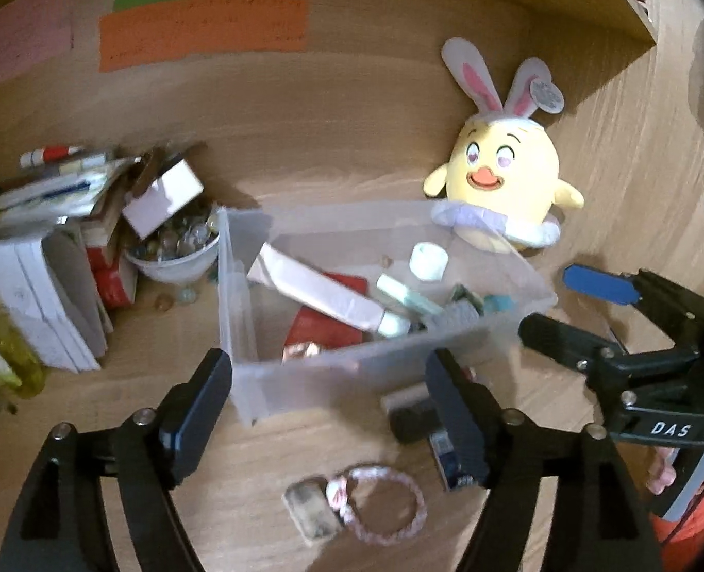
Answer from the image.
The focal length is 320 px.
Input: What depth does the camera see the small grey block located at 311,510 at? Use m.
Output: Approx. 0.158 m.
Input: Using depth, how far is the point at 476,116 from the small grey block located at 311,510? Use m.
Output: Approx. 0.432 m.
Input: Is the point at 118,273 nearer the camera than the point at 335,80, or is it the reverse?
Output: The point at 118,273.
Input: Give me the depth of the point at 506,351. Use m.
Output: Approx. 0.278 m.
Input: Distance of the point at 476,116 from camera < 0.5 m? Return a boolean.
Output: True
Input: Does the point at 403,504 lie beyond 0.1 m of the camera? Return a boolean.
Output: True
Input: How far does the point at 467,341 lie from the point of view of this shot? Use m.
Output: Approx. 0.216 m.
